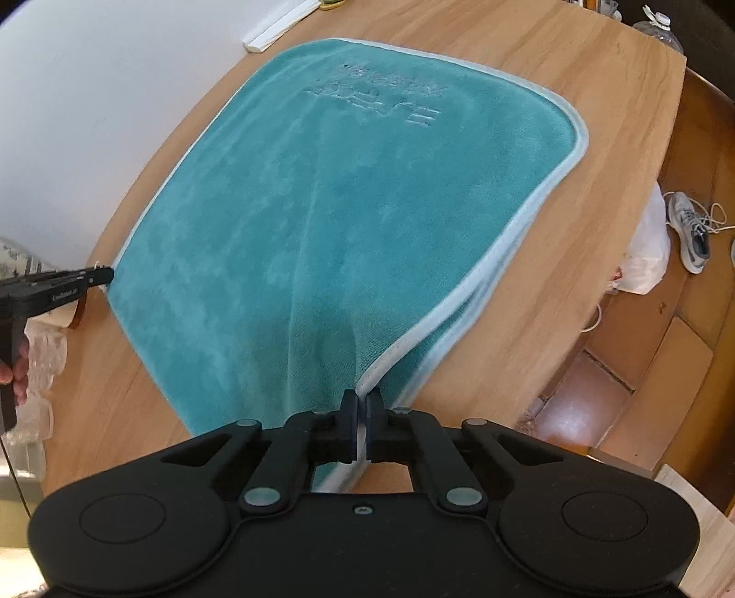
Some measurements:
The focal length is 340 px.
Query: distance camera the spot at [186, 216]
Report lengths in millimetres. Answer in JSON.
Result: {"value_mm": 254}
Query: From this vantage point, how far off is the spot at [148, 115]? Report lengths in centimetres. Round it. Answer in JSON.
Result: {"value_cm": 32}
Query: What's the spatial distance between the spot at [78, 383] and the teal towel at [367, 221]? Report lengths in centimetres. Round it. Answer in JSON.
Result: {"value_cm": 36}
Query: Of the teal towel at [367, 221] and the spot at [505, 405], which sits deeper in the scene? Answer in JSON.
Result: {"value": "teal towel at [367, 221]"}
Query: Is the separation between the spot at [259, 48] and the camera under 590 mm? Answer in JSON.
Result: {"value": true}
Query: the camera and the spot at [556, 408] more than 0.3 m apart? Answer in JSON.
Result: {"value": true}
